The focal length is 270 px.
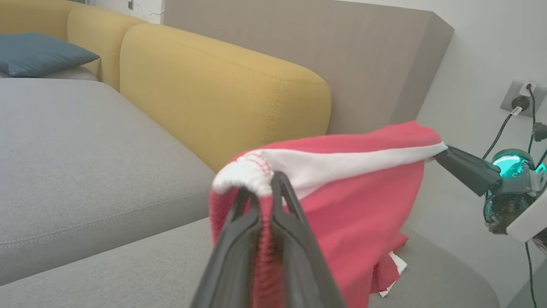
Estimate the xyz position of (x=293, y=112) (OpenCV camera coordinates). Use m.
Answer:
(0.054, -0.113, 0.742)

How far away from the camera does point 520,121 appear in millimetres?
791

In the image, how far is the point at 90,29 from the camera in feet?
5.391

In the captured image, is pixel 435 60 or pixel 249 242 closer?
pixel 249 242

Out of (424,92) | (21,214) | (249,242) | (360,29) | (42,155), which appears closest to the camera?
(249,242)

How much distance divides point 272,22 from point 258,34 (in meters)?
0.086

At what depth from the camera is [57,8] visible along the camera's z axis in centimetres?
203.7

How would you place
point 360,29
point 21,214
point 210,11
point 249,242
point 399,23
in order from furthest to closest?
point 210,11 → point 360,29 → point 399,23 → point 21,214 → point 249,242

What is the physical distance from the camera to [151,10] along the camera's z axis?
1.747 metres

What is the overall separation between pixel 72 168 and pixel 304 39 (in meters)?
0.811

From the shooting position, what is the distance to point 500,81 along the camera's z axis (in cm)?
81.6

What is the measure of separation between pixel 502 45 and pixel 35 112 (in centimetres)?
145.4

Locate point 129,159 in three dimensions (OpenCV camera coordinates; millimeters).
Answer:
(-382, 13, 705)

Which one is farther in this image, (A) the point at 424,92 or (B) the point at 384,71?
(A) the point at 424,92

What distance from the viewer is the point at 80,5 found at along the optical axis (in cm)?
207.3

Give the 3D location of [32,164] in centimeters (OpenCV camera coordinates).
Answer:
(-55.7, 2.3, 59.3)

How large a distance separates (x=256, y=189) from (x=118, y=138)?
85.1 cm

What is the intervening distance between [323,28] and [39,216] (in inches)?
35.92

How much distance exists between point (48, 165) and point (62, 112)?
1.264 feet

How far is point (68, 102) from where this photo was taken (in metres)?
0.974

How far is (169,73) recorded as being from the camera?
3.355 feet

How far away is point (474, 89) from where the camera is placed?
0.864 metres

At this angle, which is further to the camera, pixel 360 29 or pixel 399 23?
pixel 360 29
